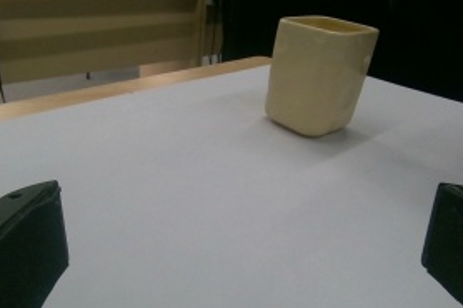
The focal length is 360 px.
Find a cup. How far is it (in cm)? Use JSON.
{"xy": [322, 50], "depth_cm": 34.5}
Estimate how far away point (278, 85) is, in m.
0.395
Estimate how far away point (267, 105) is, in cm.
42.0
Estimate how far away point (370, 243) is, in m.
0.263
